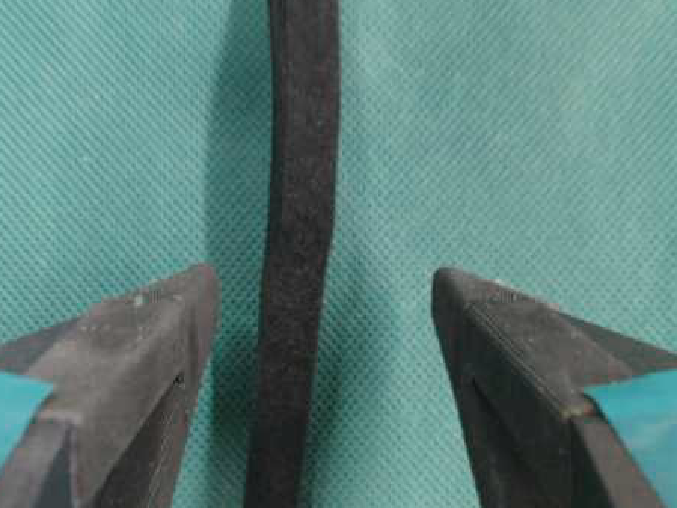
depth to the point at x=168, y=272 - 0.16 m
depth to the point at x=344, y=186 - 0.17 m
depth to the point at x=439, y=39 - 0.17 m
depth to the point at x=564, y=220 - 0.17 m
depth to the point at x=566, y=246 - 0.17 m
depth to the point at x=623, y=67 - 0.17 m
